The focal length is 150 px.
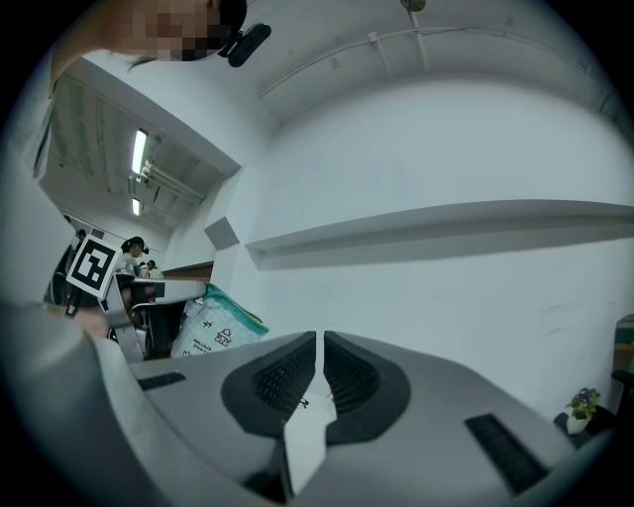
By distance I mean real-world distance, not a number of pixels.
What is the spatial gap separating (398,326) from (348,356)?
0.596 m

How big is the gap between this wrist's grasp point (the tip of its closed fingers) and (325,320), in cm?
64.8

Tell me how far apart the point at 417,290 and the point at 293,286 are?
0.633 meters

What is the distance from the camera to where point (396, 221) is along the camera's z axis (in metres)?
0.583

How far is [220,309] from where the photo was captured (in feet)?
0.682

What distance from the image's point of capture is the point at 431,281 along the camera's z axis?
525 mm

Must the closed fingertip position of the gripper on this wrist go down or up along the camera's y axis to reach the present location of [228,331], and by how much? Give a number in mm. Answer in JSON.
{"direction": "down", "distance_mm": 73}

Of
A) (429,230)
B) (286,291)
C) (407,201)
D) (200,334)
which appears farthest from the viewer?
(286,291)

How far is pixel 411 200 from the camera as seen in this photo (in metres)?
0.505

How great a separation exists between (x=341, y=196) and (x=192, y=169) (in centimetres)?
309.4

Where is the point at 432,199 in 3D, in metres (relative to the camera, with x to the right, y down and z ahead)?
(0.419, -0.212, 0.464)

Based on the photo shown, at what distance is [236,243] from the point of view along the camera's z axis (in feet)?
3.190

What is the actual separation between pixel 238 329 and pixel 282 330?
2.159ft

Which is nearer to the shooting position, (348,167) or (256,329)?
(256,329)

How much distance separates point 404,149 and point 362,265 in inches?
24.39

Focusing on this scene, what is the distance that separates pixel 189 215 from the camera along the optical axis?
2685mm

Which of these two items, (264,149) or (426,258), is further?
(264,149)

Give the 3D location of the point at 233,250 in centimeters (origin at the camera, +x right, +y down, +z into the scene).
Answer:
(-62.1, -4.4, 97.7)

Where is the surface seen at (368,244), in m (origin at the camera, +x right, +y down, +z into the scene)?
(0.232, -0.059, 0.710)

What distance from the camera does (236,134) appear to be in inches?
39.51

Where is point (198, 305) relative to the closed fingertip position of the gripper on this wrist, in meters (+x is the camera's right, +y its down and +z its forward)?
(-0.184, 0.024, 0.083)

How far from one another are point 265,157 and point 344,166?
1.035m

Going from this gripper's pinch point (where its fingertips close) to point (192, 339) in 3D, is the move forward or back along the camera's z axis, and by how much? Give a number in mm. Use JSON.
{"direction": "forward", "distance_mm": 79}

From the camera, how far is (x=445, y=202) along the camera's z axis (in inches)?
17.20

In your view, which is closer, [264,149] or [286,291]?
[286,291]

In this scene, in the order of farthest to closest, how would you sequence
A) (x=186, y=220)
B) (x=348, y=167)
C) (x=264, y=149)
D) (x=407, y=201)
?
(x=186, y=220) → (x=264, y=149) → (x=348, y=167) → (x=407, y=201)

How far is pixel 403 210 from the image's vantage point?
51.2cm
